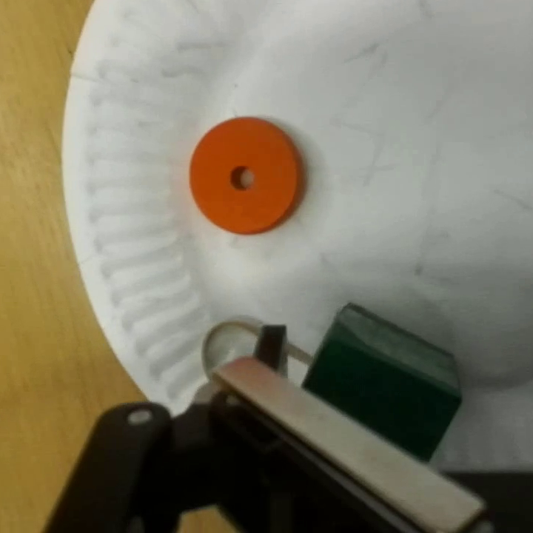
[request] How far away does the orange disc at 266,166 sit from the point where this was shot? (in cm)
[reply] 18.0 centimetres
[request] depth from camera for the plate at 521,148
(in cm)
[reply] 17.2 centimetres
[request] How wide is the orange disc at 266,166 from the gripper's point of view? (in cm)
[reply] 4.0 centimetres
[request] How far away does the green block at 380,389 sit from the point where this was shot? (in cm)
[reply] 15.1 centimetres
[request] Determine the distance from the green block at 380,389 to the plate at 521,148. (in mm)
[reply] 88 millimetres
